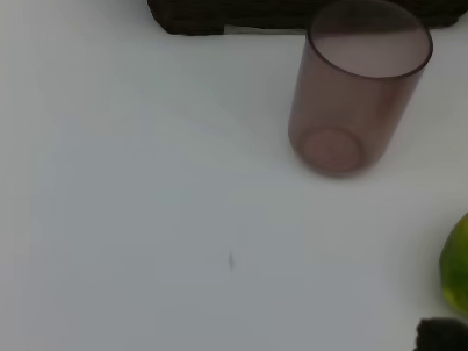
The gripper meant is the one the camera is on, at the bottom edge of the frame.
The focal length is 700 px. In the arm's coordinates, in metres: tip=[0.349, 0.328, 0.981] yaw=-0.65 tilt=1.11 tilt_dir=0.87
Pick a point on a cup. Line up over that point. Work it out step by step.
Cup: pixel (359, 84)
Spot straight below the gripper: below the picture
Offset right in the picture ≈ 0.114 m
Offset up in the picture ≈ 0.217 m
Picture right, in the arm's axes = (cos(yaw), sin(yaw)) = (cos(-0.65), sin(-0.65)) = (0.796, -0.605)
Picture up, in the arm's axes = (-sin(yaw), cos(yaw)) = (0.605, 0.796)
Move = offset right · picture right + offset up · picture up = 0.114 · (0.796, -0.605) + 0.217 · (0.605, 0.796) = (0.222, 0.104) m
New position = tip + move = (0.349, 0.328) + (0.222, 0.104) = (0.571, 0.432) m
Length of the move = √(0.222² + 0.104²) = 0.245 m
Already lined up (within 0.02 m)? 0.245 ≥ 0.02, so no
